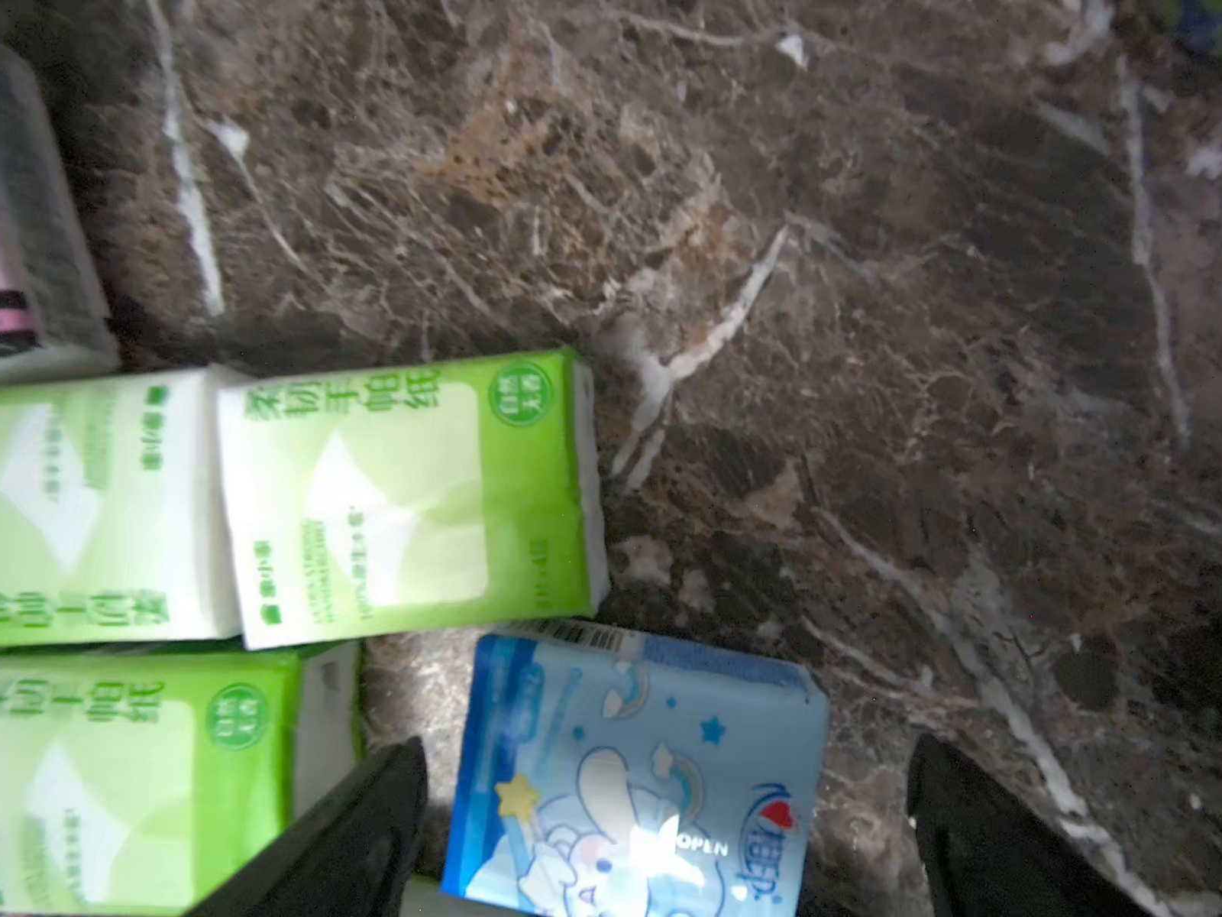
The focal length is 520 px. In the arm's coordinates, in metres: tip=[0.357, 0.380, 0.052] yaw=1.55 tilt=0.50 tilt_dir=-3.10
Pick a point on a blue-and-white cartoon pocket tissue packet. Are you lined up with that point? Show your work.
Blue-and-white cartoon pocket tissue packet: pixel (640, 762)
Where the gripper would land: (665, 746)
Offset right in the image ≈ -0.005 m
Offset up in the image ≈ -0.003 m
Image right, in the arm's axes = (cos(yaw), sin(yaw)) = (cos(1.55), sin(1.55)) = (0.021, 1.000)
Image up, in the arm's axes = (-sin(yaw), cos(yaw)) = (-1.000, 0.021)
Move = offset right × image right + offset up × image up = -0.005 × (0.021, 1.000) + (-0.003) × (-1.000, 0.021) = (0.003, -0.005) m
Goal = tip + move = (0.357, 0.380) + (0.003, -0.005) = (0.360, 0.375) m
Distance to move = √(0.003² + (-0.005)²) = 0.006 m
Lined up (within 0.02 m)? 0.006 < 0.02, so yes
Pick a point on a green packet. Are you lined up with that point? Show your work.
Green packet: pixel (416, 498)
Where the gripper would land: (665, 746)
Offset right in the image ≈ -0.049 m
Offset up in the image ≈ 0.045 m
Image right, in the arm's axes = (cos(yaw), sin(yaw)) = (cos(1.55), sin(1.55)) = (0.021, 1.000)
Image up, in the arm's axes = (-sin(yaw), cos(yaw)) = (-1.000, 0.021)
Move = offset right × image right + offset up × image up = -0.049 × (0.021, 1.000) + 0.045 × (-1.000, 0.021) = (-0.046, -0.048) m
Goal = tip + move = (0.357, 0.380) + (-0.046, -0.048) = (0.311, 0.332) m
Distance to move = √((-0.046)² + (-0.048)²) = 0.066 m
Lined up (within 0.02 m)? 0.066 ≥ 0.02, so no
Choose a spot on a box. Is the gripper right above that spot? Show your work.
Box: pixel (80, 517)
Where the gripper would land: (665, 746)
Offset right in the image ≈ -0.117 m
Offset up in the image ≈ 0.041 m
Image right, in the arm's axes = (cos(yaw), sin(yaw)) = (cos(1.55), sin(1.55)) = (0.021, 1.000)
Image up, in the arm's axes = (-sin(yaw), cos(yaw)) = (-1.000, 0.021)
Move = offset right × image right + offset up × image up = -0.117 × (0.021, 1.000) + 0.041 × (-1.000, 0.021) = (-0.043, -0.116) m
Goal = tip + move = (0.357, 0.380) + (-0.043, -0.116) = (0.314, 0.264) m
Distance to move = √((-0.043)² + (-0.116)²) = 0.124 m
Lined up (within 0.02 m)? 0.124 ≥ 0.02, so no
